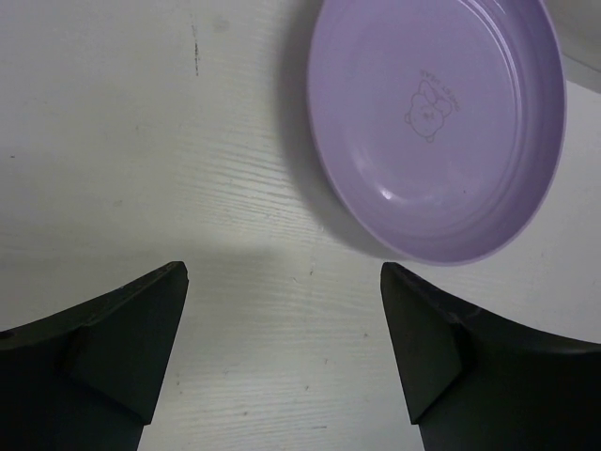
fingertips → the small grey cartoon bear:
15.7 cm
